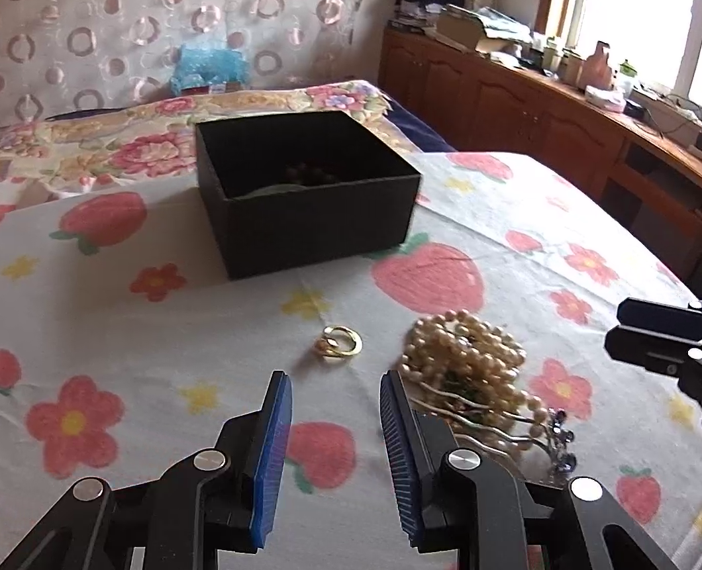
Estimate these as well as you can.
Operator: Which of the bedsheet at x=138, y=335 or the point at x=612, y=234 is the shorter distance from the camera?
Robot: the bedsheet at x=138, y=335
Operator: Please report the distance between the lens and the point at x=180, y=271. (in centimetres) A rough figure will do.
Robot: around 24 centimetres
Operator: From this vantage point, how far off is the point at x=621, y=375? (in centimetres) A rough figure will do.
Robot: around 22 centimetres
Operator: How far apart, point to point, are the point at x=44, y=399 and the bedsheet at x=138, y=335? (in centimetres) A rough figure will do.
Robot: around 7 centimetres
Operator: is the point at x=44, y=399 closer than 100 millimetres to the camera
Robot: no
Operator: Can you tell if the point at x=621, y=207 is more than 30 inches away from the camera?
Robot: yes
